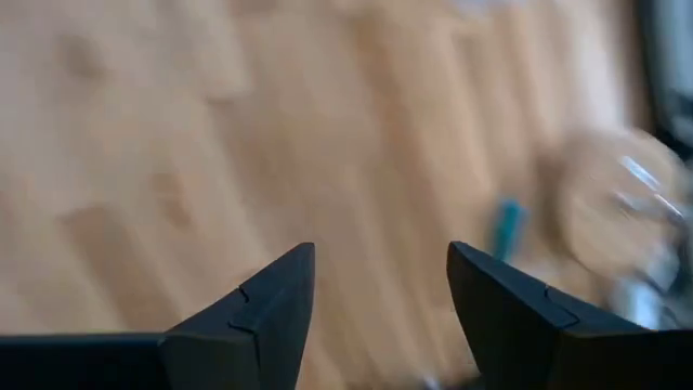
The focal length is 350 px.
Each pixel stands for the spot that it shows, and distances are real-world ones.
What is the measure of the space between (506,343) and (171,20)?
0.29m

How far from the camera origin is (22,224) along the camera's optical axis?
0.840 ft

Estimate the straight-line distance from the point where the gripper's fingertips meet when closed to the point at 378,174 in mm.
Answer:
201

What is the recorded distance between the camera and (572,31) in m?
0.32

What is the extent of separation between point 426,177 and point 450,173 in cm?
2.4

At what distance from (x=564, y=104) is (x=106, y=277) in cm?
42.9

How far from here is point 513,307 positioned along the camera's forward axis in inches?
2.76

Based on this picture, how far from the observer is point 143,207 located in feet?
0.89

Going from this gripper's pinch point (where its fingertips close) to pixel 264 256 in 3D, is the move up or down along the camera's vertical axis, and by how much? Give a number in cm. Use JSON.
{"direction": "down", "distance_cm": 3.3}

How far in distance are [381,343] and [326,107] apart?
224 mm

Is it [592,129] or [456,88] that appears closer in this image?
[456,88]

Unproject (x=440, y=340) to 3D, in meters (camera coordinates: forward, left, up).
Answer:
(0.346, -0.086, -0.144)

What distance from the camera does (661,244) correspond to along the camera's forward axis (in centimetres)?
33.7

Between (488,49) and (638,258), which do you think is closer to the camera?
(488,49)

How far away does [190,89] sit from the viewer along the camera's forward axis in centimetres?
26.5

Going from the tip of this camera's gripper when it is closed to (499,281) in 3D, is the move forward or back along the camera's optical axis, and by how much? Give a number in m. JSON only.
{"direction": "back", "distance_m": 0.032}

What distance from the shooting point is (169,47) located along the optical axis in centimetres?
25.8

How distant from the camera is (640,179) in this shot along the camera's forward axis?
0.33 meters

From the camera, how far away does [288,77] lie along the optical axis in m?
0.28

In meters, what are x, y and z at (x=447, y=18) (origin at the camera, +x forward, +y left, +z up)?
(0.298, -0.081, 0.150)

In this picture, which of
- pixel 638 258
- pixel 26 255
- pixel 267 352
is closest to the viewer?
pixel 267 352

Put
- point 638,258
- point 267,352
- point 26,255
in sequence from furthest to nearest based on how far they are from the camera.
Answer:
point 638,258 > point 26,255 > point 267,352

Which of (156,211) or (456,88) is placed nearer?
(156,211)

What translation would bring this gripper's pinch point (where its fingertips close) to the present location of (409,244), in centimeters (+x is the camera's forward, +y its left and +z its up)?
(21.4, -4.1, -2.7)

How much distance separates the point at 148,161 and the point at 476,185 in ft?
0.92

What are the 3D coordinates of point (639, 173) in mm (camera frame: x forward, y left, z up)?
(324, -267, 20)

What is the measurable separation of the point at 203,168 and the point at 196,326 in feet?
0.79
